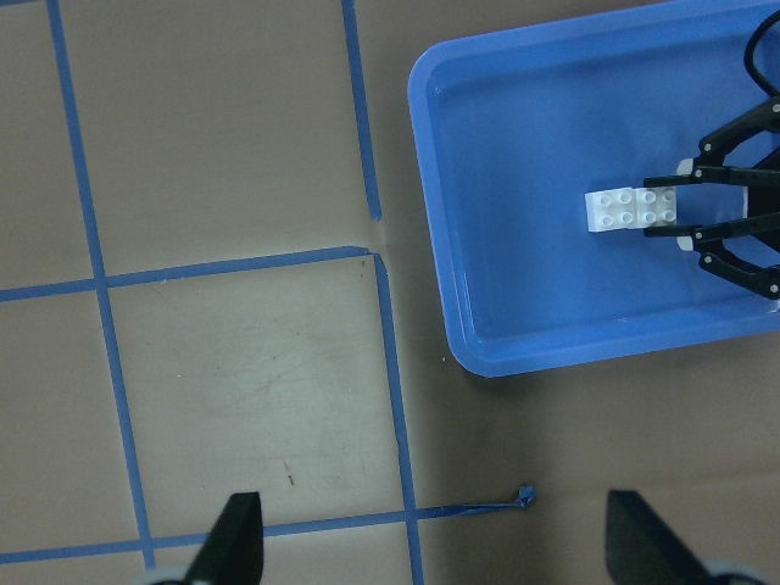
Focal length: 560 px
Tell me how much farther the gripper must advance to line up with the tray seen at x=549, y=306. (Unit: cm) 32.3 cm
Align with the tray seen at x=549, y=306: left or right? right
